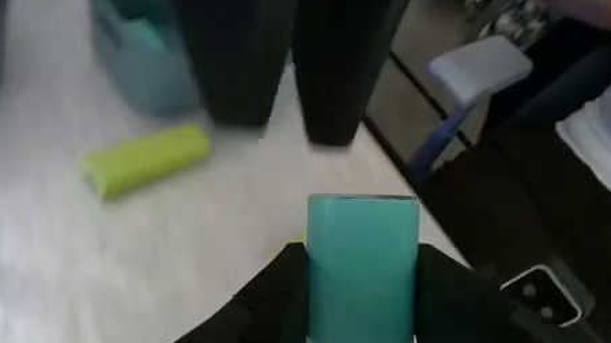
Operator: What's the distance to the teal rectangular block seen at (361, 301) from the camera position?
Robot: 3.8 in.
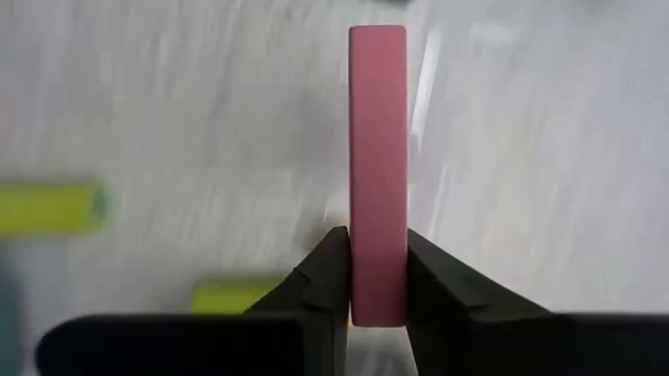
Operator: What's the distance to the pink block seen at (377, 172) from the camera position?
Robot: 3.3 in.
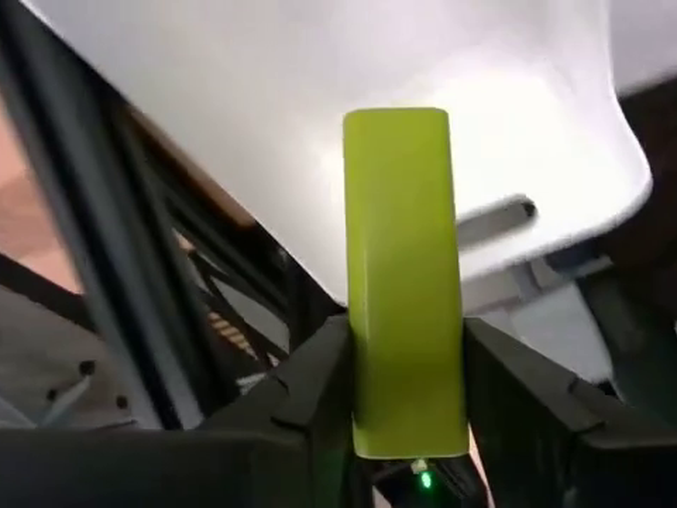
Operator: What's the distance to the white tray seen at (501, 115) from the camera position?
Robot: 9.1 in.
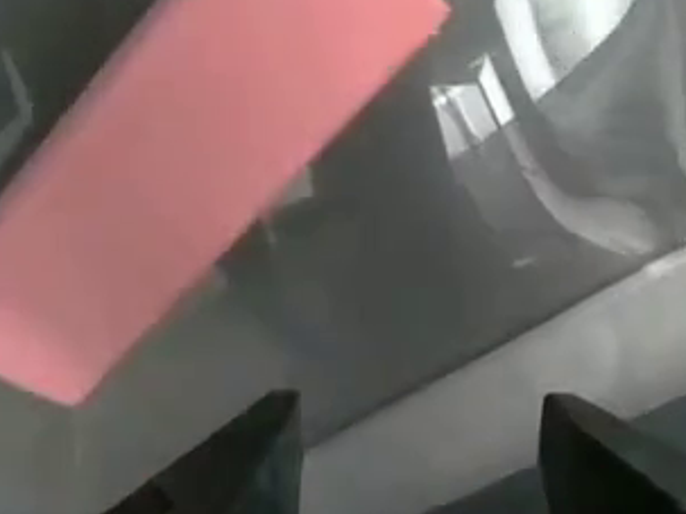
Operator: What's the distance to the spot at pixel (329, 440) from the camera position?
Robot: 5.9 in.
